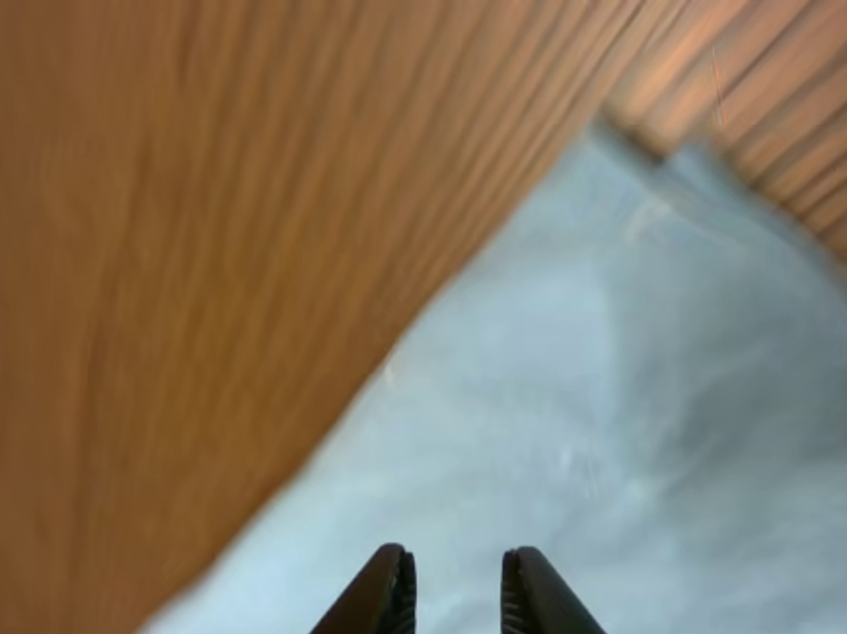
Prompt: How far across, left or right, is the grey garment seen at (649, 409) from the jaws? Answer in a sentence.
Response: Centering the tool tip on the grey garment calls for a sideways translation of 51 mm right.

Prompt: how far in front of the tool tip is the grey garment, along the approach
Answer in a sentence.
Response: Looking down the gripper's axis, the fingertips are behind the grey garment by 74 mm.

